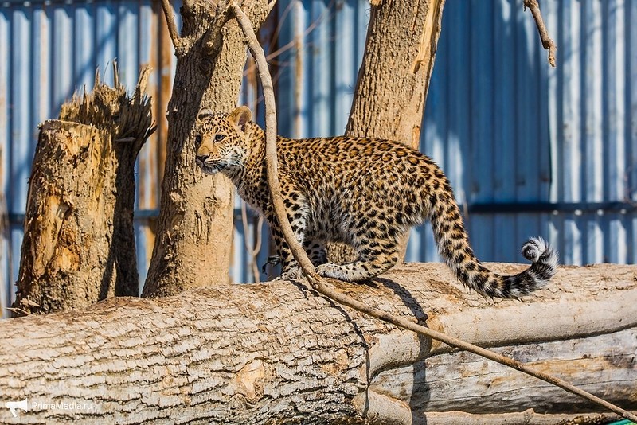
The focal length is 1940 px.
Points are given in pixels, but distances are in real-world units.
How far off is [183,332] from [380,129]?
501 cm

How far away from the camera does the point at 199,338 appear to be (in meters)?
8.47

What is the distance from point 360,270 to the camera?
10914mm

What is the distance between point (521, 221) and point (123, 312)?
11.4 meters

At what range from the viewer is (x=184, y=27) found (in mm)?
12789

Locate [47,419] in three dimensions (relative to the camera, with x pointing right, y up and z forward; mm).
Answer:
(-1016, -774, 7285)

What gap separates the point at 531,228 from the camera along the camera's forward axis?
19.4m

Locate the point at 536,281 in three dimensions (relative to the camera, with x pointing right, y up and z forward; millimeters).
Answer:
(1119, -354, 9992)

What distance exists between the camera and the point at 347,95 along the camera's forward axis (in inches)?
786

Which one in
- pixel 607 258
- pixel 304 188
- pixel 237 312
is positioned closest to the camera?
pixel 237 312

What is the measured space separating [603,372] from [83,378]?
16.7ft

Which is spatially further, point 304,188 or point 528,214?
point 528,214

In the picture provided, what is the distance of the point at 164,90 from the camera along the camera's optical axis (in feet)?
67.9

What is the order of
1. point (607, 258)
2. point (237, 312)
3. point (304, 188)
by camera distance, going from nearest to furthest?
point (237, 312) < point (304, 188) < point (607, 258)

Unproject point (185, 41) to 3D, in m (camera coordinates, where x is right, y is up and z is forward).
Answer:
(-0.86, 1.10, 12.57)

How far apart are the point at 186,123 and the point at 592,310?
2930 mm

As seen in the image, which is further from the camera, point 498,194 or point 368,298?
point 498,194

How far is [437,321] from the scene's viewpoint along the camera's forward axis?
10484 millimetres

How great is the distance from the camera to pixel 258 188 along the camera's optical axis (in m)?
12.6

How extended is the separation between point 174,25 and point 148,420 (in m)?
5.23

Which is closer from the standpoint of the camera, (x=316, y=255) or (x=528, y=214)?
(x=316, y=255)

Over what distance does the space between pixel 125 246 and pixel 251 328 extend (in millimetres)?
3958

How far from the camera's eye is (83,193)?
1202cm
